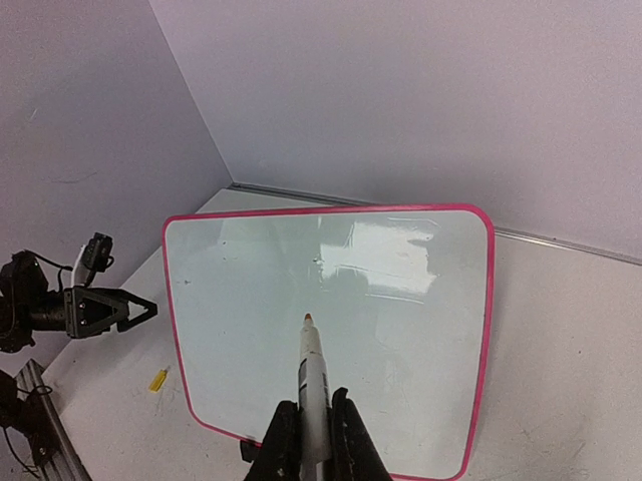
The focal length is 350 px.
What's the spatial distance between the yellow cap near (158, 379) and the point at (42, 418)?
approximately 30.9 cm
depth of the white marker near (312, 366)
approximately 11.0 cm
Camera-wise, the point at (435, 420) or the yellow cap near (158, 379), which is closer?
the point at (435, 420)
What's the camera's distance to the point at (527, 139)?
approximately 42.6 cm
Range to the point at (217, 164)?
approximately 94.6 cm
